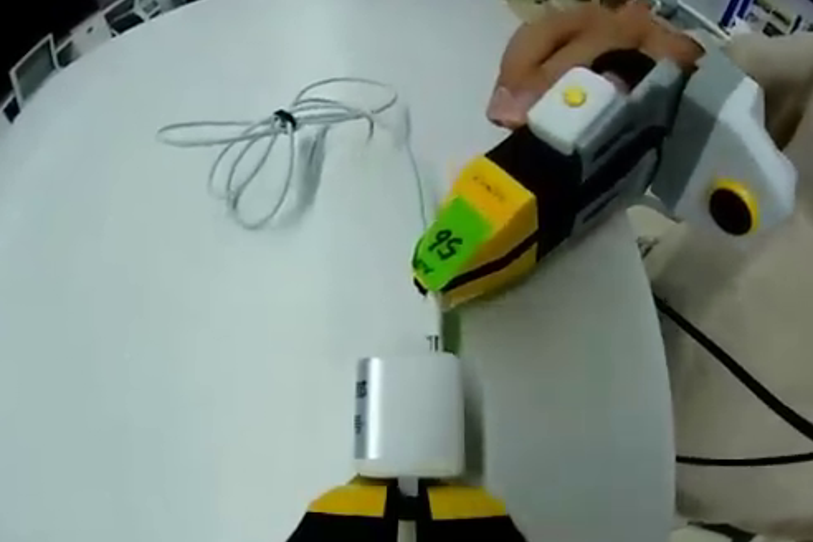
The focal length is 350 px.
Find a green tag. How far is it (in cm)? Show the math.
Position in the image: (460, 230)
Opposite edges: (421, 282), (474, 210)
Apparent span = √((474 − 421)² + (282 − 210)²) = 89 px
Physical span ≈ 3.1 cm
Depth = focal length × physical span / apparent span = 350 × 3.1 / 89 = 12.2 cm
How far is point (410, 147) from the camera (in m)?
0.193
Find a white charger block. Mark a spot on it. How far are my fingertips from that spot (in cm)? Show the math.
Where the fingertips would meet: at (392, 445), depth ≈ 12.4 cm
White charger block: at (408, 395), depth ≈ 10.4 cm
Forward = object depth − fingertip depth = 10.4 − 12.4 = -2.0 cm
Right of the fingertips ≈ 0.6 cm
Down from the fingertips ≈ -2.5 cm
Straight-line distance = √(forward² + right² + down²) = √((-2.0)² + 0.6² + (-2.5)²) = 3.3 cm
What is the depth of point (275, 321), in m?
0.151
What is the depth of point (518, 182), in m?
0.103
